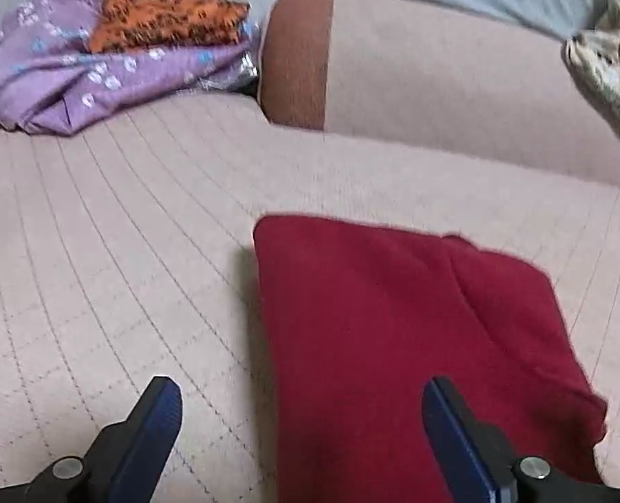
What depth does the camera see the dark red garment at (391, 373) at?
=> The camera is 7.9 inches from the dark red garment at (391, 373).
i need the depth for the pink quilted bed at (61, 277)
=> About 11.6 inches.
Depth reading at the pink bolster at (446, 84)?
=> 22.4 inches.
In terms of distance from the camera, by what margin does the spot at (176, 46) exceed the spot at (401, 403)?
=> The spot at (176, 46) is farther by 15.5 inches.
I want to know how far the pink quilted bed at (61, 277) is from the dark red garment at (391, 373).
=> I get 10.2 inches.
